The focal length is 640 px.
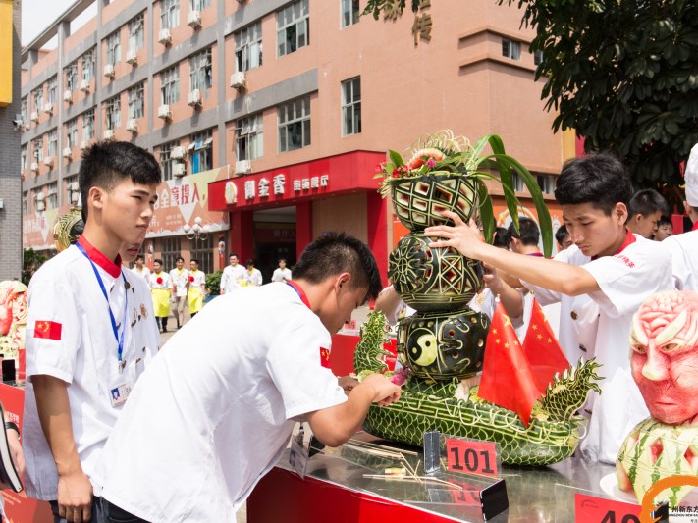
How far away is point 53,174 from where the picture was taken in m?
27.3

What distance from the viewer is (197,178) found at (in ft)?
60.8

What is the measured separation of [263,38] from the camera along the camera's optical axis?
1637 centimetres

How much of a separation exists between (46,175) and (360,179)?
20.6 metres

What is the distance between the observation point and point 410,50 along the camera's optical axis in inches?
495

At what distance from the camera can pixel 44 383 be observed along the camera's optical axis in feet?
5.49

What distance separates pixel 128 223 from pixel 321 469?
91 centimetres

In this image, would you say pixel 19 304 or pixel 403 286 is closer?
pixel 403 286

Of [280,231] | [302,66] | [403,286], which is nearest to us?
[403,286]

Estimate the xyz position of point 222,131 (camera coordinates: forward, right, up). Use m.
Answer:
(17.88, -3.52, 3.60)

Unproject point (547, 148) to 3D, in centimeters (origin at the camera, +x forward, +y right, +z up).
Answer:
(1252, 384, 219)

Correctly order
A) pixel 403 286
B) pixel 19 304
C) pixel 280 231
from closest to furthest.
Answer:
pixel 403 286
pixel 19 304
pixel 280 231

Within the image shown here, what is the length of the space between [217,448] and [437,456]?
0.57 meters

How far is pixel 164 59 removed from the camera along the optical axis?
66.0ft

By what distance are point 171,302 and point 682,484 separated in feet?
38.7

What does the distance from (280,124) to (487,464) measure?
15206 mm

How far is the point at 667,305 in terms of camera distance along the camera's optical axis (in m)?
1.35

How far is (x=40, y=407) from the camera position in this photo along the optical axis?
5.50 feet

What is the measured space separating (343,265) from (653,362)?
2.44ft

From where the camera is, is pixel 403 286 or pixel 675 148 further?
pixel 675 148

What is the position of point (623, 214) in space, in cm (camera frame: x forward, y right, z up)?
(182, 78, 13)

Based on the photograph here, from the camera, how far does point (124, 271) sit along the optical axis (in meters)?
2.01

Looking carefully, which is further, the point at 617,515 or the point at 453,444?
the point at 453,444
